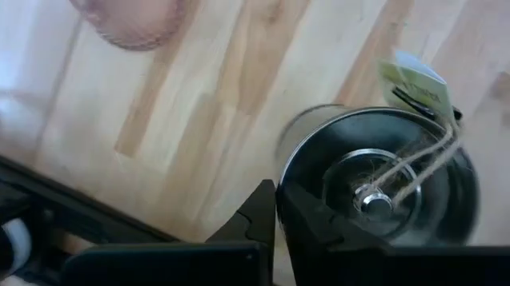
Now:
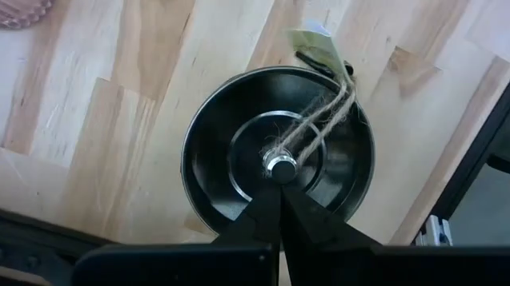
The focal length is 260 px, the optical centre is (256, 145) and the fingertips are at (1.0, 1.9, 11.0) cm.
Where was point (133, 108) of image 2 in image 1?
[229, 120]
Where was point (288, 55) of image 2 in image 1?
[379, 82]
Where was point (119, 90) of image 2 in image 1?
[219, 104]
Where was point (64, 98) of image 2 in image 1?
[171, 108]
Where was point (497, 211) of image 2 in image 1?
out of view
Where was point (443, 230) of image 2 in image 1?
out of view
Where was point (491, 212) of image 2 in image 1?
out of view
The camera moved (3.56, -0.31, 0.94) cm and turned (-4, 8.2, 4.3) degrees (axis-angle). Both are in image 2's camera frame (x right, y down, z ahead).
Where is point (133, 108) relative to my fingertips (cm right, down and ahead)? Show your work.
Match in image 1: (229, 120)
Lens distortion: small
Corrected for the turn = (229, 120) rotated by (4, -8.2, -4.3) degrees = (188, 104)
Parallax in x = 188 − 133 = 55 px
Pixels from centre = 188 − 256 = -68 px
Depth = (focal length × move right − pixels from centre × move ahead) / parallax = (260 × 3.56 − (-68) × 0.94) / 55 = (925.6 − (-63.92)) / 55 = 989.52 / 55 = 18.0 cm
Right of the camera = (x − centre x) × depth / focal length = (133 − 256) × 18.0 / 260 = -8.5 cm
Down from the camera = (y − centre y) × depth / focal length = (108 − 145) × 18.0 / 260 = -2.6 cm
Offset = (right, down, depth) − fingertips = (-8.5, -2.6, 18.0) − (1.0, 1.9, 11.0) = (-9.5, -4.5, 7.0) cm
If I closed now, would that point be between the fingertips? no
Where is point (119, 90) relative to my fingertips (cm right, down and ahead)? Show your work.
Match in image 1: (219, 104)
Lens distortion: small
Corrected for the turn = (219, 104) rotated by (4, -8.2, -4.3) degrees = (175, 88)
Parallax in x = 175 − 119 = 56 px
Pixels from centre = 175 − 256 = -81 px
Depth = (focal length × move right − pixels from centre × move ahead) / parallax = (260 × 3.56 − (-81) × 0.94) / 56 = (925.6 − (-76.14)) / 56 = 1001.74 / 56 = 17.9 cm
Right of the camera = (x − centre x) × depth / focal length = (119 − 256) × 17.9 / 260 = -9.4 cm
Down from the camera = (y − centre y) × depth / focal length = (90 − 145) × 17.9 / 260 = -3.8 cm
Offset = (right, down, depth) − fingertips = (-9.4, -3.8, 17.9) − (1.0, 1.9, 11.0) = (-10.4, -5.7, 6.9) cm
If I closed now, would that point be between the fingertips? no
